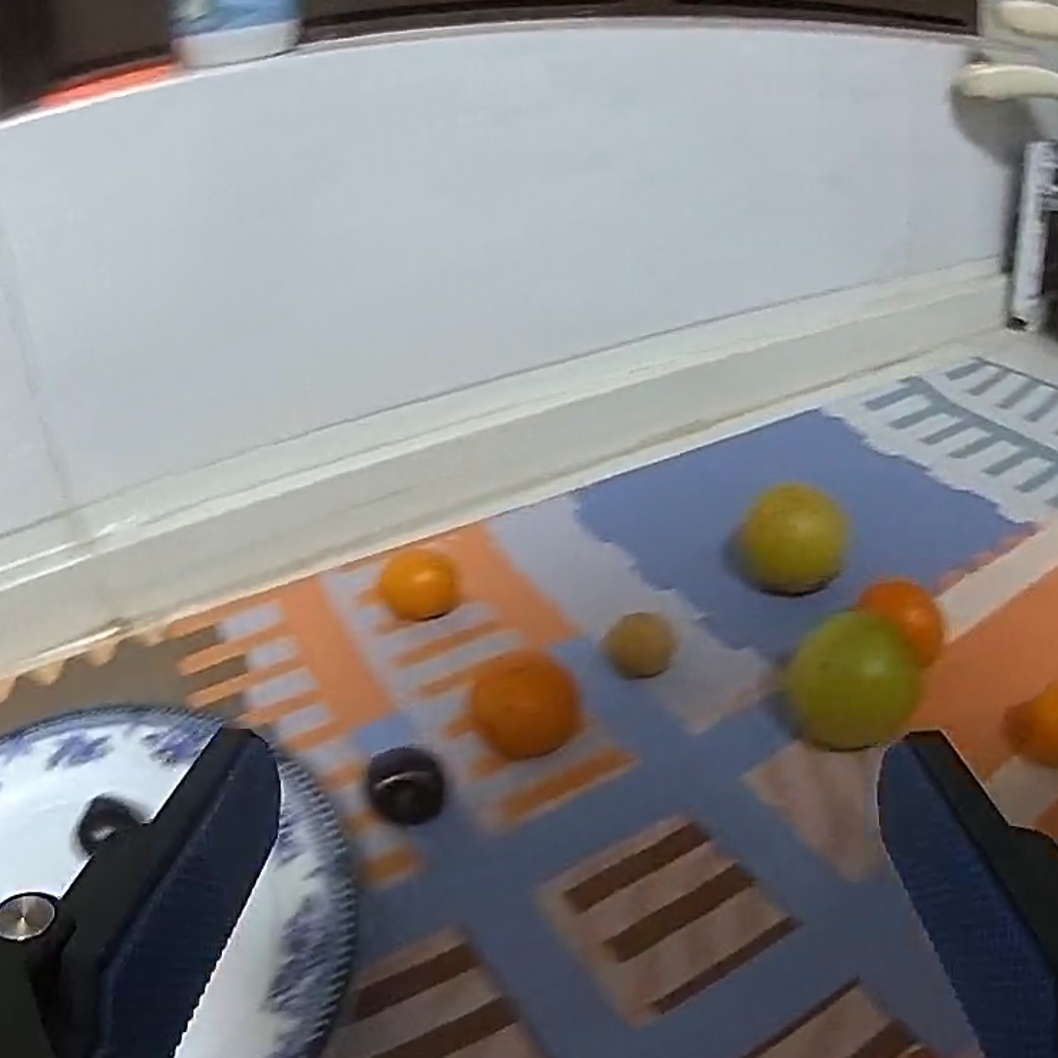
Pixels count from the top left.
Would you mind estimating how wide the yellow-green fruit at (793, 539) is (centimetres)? ~4.9cm.
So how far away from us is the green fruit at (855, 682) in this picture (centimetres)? ~28.6cm.
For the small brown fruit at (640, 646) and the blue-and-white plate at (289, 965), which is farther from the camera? The small brown fruit.
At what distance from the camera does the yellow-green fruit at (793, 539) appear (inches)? ~14.6in.
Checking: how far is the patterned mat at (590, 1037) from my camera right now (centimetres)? ~21.5cm.
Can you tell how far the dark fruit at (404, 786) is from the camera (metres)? ~0.279m.
